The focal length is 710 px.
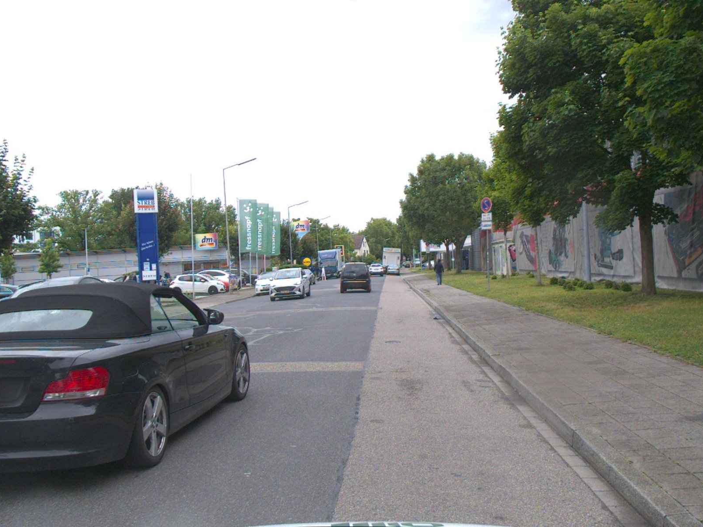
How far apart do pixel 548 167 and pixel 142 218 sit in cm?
2634

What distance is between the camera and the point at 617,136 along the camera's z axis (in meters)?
16.5

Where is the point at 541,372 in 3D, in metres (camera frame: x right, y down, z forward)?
(2.41, 1.31, 8.98)

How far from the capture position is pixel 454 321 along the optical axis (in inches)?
697

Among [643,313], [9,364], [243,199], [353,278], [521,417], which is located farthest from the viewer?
[243,199]

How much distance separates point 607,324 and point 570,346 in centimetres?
229

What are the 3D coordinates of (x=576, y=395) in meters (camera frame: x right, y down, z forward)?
(2.36, 1.32, 7.46)

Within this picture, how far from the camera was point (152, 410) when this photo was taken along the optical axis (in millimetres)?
5214

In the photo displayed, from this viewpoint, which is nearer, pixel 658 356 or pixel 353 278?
pixel 658 356

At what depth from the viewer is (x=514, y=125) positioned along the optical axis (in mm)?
19070

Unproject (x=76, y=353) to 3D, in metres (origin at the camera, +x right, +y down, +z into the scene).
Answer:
(-1.85, 0.58, 4.76)

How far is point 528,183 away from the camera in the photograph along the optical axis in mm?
19610

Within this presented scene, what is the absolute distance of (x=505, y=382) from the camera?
370 inches

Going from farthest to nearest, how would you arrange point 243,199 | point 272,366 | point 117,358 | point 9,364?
1. point 243,199
2. point 272,366
3. point 117,358
4. point 9,364

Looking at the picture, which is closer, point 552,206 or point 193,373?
point 193,373

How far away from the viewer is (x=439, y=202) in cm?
6055

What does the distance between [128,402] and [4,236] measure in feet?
75.1

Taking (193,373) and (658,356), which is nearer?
(193,373)

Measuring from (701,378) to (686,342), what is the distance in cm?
231

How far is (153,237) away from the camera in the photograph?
38.8 meters

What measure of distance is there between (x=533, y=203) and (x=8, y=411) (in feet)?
54.1

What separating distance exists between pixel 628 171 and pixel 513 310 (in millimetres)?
4600

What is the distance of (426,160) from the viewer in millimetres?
64331
